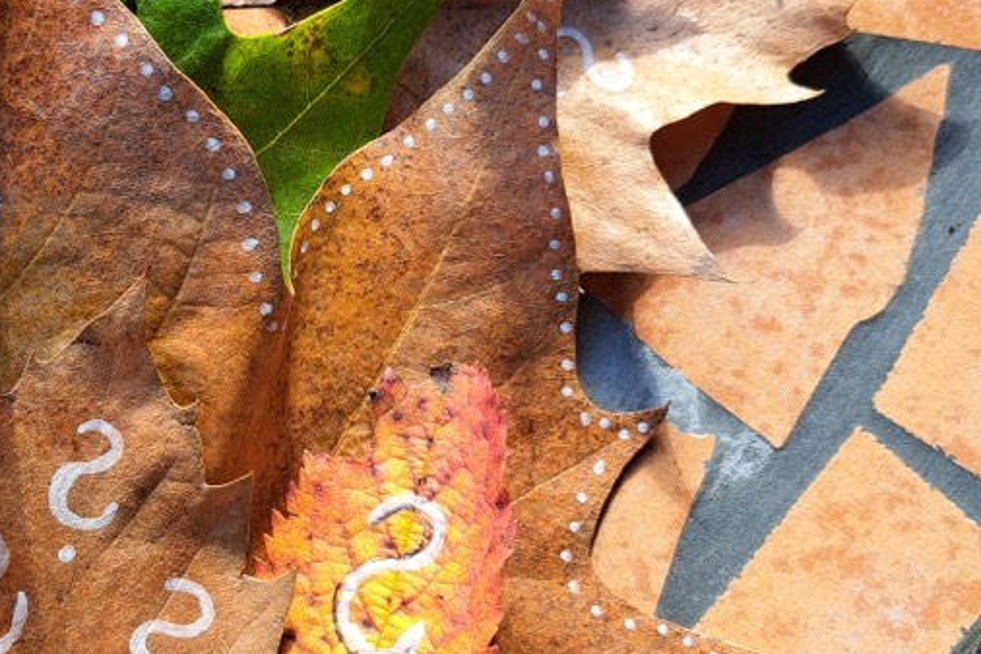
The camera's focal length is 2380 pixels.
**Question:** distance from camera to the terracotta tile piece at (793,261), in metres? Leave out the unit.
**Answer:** 0.358

